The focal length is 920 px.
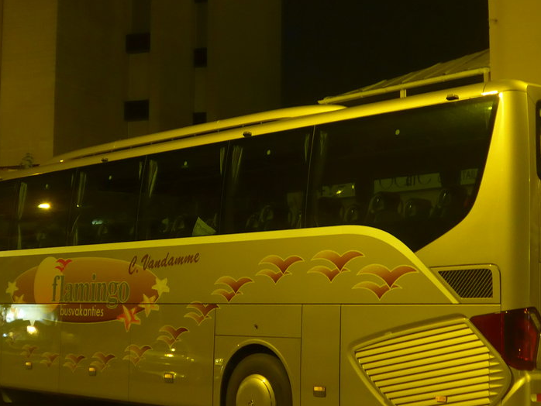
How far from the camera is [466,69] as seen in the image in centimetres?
1739

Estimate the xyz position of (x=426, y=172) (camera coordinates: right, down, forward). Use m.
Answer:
(1.54, -0.30, 9.10)

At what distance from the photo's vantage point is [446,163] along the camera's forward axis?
897 centimetres

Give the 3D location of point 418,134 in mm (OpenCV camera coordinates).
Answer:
(1496, -695, 9325)

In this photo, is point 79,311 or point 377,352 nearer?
point 377,352

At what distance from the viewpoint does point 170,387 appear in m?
11.8

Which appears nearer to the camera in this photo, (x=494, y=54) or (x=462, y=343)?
(x=462, y=343)

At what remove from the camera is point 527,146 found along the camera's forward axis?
8.57 meters

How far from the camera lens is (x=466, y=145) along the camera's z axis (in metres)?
8.86

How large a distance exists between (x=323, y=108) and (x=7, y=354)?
23.6ft

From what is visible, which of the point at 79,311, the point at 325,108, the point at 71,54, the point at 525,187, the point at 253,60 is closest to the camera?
the point at 525,187

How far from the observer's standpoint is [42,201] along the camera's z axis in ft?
47.0

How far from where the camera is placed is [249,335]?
10751 millimetres

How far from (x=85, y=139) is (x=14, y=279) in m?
28.7

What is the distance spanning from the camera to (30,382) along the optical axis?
14310mm

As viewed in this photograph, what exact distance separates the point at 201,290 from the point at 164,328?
92 cm

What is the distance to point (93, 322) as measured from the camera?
13196 mm

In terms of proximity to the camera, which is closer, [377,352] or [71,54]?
[377,352]

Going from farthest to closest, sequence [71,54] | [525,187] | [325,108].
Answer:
[71,54], [325,108], [525,187]

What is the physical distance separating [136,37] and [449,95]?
125 ft

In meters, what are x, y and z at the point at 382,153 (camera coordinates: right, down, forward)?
(1.17, -0.51, 9.61)

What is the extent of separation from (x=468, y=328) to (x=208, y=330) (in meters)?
3.83

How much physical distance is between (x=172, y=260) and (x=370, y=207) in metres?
3.34
